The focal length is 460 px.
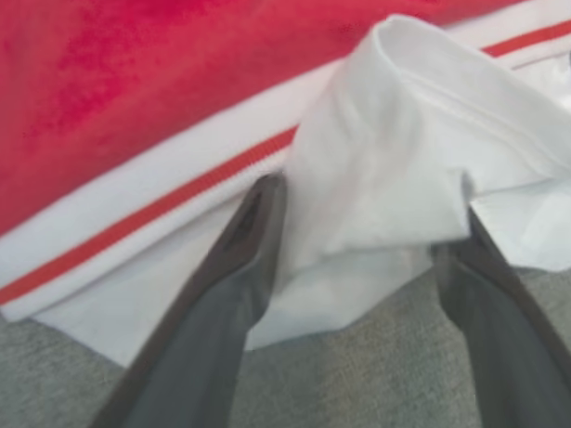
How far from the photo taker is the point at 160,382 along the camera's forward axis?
6.6cm

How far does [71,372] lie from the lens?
112 millimetres

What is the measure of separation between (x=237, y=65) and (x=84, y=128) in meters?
0.03

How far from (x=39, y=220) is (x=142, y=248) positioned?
21 mm

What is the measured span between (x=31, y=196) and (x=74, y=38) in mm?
37

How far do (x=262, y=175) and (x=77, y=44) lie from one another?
51mm

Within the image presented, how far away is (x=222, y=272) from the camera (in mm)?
78

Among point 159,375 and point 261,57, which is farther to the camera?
point 261,57

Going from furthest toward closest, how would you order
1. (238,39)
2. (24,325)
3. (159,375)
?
(24,325), (238,39), (159,375)

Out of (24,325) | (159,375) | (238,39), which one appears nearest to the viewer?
(159,375)

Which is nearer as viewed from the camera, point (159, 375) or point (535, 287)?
point (159, 375)

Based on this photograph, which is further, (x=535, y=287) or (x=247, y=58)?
(x=535, y=287)

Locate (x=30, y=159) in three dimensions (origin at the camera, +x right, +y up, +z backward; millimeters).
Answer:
(-52, 11, -97)

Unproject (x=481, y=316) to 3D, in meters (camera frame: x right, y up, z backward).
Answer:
(0.032, -0.017, -0.072)

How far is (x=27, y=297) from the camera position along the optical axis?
0.10 meters

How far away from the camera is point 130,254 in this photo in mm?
101

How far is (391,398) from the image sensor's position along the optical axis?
0.12 metres

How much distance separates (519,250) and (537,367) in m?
0.06

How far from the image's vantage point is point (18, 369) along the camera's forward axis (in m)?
0.11

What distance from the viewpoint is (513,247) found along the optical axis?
115 mm

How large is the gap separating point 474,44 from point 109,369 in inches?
4.59

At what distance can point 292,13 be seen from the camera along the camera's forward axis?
89mm

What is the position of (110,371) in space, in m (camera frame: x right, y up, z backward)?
(-0.040, -0.036, -0.112)
